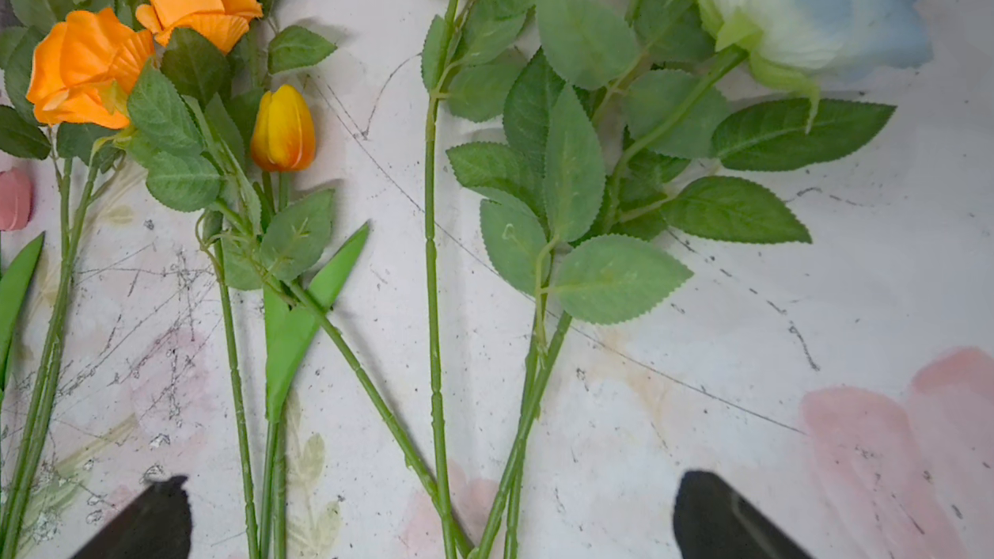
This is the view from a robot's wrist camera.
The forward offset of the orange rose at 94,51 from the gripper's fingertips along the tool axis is 221 mm.
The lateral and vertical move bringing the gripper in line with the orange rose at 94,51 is 179 mm to the left and 28 mm up.
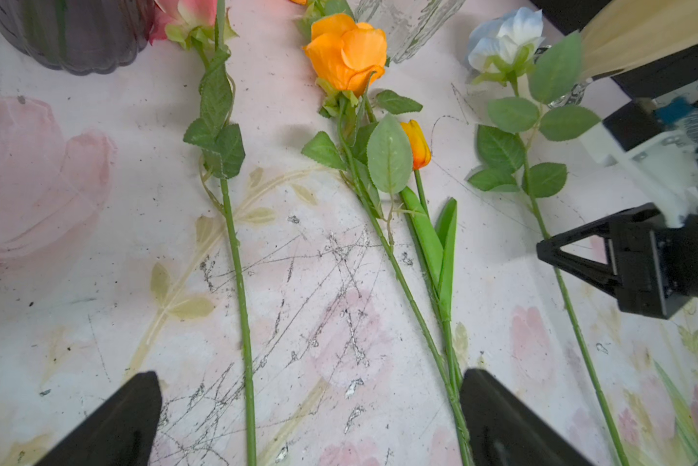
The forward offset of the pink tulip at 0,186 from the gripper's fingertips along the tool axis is 129 mm.
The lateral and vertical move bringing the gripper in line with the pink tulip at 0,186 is 197 mm to the left and 3 mm up.
